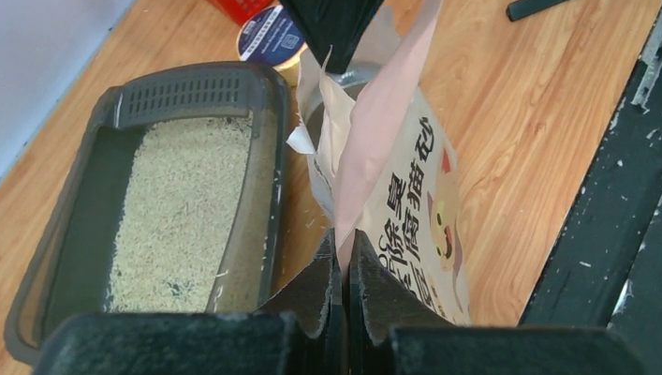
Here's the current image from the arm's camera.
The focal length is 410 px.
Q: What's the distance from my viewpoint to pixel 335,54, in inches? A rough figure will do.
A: 8 in, roughly.
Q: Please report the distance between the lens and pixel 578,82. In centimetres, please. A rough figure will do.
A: I'd estimate 41 cm.
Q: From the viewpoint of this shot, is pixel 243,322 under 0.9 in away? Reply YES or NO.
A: NO
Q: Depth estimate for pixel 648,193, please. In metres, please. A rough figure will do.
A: Close to 0.36 m.
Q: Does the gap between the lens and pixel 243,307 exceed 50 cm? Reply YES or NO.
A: NO
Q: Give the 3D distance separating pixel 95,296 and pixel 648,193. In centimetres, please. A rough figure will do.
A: Approximately 60 cm.
